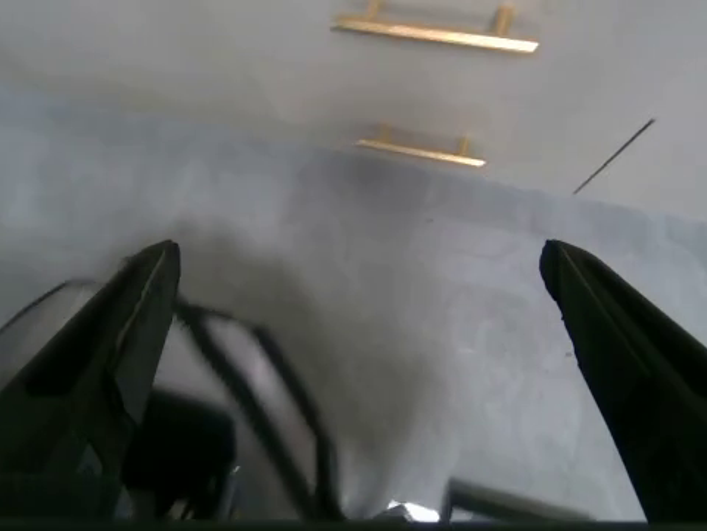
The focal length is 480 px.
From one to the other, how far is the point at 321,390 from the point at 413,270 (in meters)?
0.229

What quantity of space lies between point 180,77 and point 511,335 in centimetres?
56.6

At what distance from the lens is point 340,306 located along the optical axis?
749 mm

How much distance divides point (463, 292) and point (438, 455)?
9.34 inches

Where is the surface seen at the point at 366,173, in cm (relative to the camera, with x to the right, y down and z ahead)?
(1.9, -14.7, 77.3)

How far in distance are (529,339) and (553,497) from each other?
0.214 meters

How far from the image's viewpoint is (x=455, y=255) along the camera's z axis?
29.27 inches

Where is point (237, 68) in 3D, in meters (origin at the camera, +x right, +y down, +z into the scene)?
(-0.123, -0.210, 0.505)

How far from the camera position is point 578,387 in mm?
694

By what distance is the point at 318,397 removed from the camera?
28.65 inches

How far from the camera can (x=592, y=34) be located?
1.130 ft

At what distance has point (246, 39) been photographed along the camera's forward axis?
0.445 metres

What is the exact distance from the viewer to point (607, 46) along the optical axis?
13.87 inches

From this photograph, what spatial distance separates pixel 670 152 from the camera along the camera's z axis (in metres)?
0.469

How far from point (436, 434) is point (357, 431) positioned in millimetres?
115

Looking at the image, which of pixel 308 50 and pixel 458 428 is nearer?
pixel 308 50

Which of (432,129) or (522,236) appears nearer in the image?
(432,129)

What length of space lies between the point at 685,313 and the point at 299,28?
64.5 cm

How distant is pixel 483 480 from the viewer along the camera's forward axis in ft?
2.239

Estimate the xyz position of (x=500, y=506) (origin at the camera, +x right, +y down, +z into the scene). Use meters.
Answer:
(0.201, 0.332, 0.672)

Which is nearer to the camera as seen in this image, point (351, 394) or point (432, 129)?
point (432, 129)
